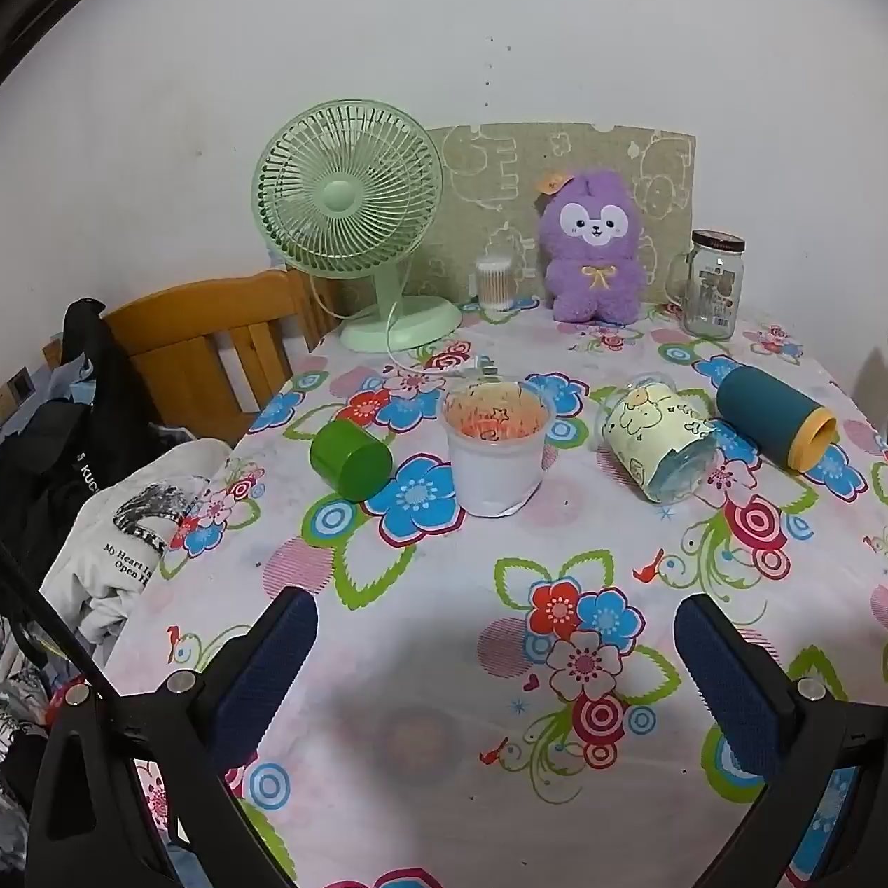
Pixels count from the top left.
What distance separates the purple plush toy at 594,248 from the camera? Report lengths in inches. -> 19.5 inches.
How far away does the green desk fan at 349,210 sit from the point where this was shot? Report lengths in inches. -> 14.7 inches.
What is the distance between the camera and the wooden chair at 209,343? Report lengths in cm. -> 68.3 centimetres.
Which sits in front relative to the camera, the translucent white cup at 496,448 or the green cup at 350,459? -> The translucent white cup.
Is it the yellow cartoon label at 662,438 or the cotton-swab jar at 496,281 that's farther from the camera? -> The cotton-swab jar.
